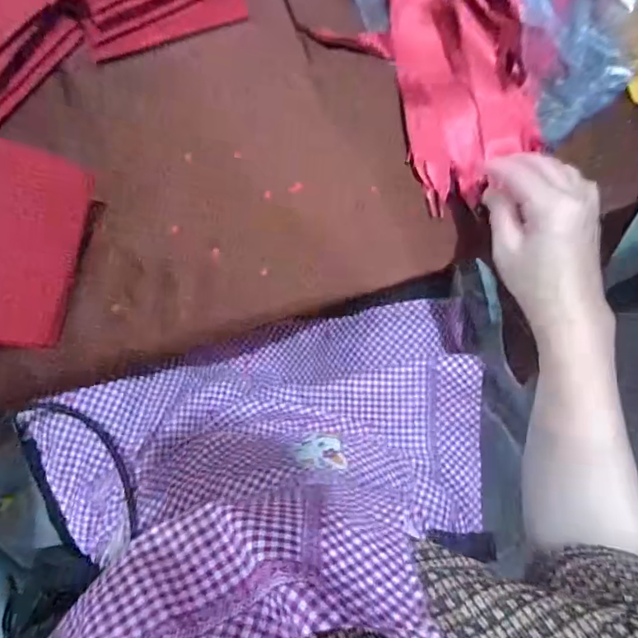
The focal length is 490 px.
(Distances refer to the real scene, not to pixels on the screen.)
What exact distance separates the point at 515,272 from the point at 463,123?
15.7 centimetres

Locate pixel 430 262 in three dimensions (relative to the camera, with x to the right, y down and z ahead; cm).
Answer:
(9.7, -4.9, 42.3)

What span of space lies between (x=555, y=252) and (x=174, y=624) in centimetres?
30.9

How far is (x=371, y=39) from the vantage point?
435mm

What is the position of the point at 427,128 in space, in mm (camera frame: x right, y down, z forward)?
(94, -164, 423)

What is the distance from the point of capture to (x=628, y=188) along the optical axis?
47.4 centimetres

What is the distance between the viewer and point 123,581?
0.796 ft

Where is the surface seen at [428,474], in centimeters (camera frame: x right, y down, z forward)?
(9.7, 13.8, 42.6)

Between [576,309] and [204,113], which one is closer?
[576,309]

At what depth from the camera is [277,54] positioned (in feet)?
1.429

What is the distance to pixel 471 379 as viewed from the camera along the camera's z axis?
1.416ft

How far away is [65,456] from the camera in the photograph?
41.6cm

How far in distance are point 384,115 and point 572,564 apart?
0.376 m

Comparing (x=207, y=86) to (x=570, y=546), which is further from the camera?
(x=207, y=86)

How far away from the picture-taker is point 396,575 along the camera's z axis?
0.236 metres

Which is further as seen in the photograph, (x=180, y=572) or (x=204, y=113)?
(x=204, y=113)

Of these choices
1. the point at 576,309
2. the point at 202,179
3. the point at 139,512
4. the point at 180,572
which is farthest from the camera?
the point at 202,179

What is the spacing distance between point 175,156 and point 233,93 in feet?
0.243

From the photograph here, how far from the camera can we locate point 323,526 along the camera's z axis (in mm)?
256

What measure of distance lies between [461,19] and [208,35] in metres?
0.215

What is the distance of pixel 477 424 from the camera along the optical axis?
441mm

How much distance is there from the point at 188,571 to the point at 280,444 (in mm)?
164

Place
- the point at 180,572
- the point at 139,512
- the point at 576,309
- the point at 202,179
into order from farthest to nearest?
the point at 202,179 → the point at 139,512 → the point at 576,309 → the point at 180,572
